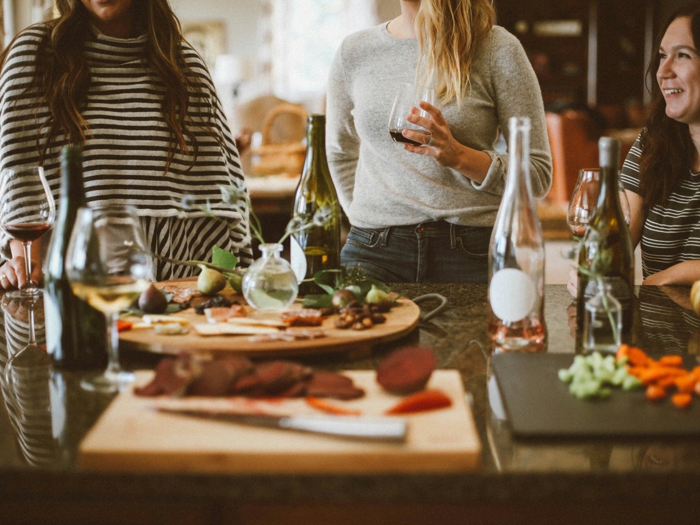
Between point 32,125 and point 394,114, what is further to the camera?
point 32,125

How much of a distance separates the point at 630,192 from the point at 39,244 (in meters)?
1.49

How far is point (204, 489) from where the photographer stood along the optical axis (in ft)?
2.04

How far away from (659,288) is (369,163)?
0.79m

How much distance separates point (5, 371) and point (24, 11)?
8210 mm

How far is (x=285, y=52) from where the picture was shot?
9.67 m

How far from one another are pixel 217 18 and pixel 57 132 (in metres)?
8.84

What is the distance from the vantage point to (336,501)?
648 mm

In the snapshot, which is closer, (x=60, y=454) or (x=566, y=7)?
(x=60, y=454)

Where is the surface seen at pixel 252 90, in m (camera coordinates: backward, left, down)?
(-9.77, 1.34, -2.36)

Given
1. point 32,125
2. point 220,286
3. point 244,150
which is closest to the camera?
point 220,286

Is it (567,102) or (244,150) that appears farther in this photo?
(567,102)

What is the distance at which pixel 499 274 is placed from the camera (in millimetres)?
953

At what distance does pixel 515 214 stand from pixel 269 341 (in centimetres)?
39

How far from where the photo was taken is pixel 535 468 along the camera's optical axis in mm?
629

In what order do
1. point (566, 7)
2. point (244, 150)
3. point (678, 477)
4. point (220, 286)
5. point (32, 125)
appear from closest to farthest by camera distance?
1. point (678, 477)
2. point (220, 286)
3. point (32, 125)
4. point (244, 150)
5. point (566, 7)

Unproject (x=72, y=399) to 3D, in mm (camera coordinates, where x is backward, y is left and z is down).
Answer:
(-815, 318, 156)

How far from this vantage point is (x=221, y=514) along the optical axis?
68 cm

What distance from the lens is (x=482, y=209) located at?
1.72 meters

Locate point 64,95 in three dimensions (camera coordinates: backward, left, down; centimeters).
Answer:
(-162, 65, -38)

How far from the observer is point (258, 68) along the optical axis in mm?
9729

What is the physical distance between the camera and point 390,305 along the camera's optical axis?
115 cm

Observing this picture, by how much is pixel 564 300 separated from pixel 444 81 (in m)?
0.64
